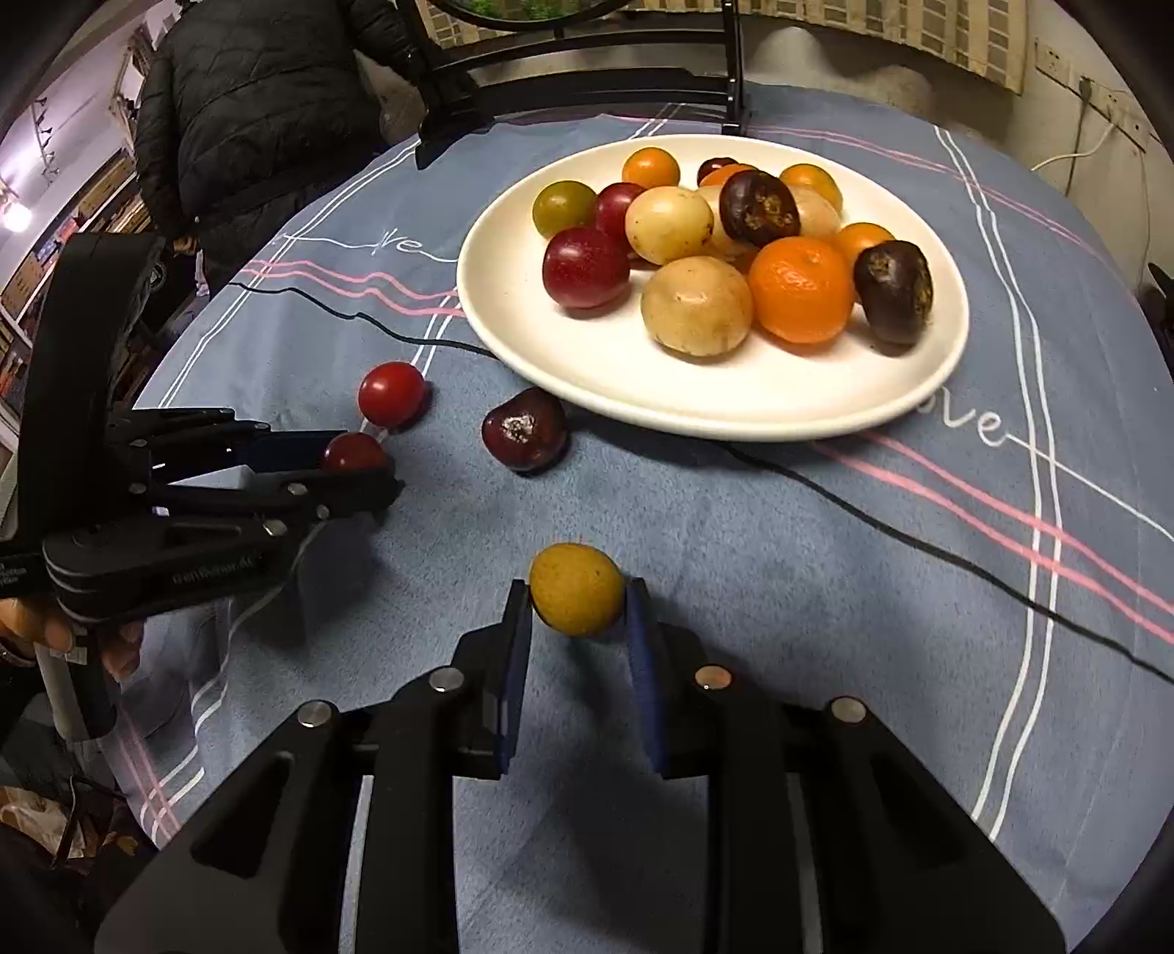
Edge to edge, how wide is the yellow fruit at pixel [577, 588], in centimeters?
2.5 cm
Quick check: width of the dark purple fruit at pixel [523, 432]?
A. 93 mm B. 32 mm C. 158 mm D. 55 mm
B.
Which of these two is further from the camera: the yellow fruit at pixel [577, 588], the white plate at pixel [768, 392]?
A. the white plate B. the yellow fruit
A.
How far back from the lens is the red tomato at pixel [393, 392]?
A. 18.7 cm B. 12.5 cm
A.
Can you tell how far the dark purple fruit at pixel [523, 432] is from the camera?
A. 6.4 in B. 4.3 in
A.
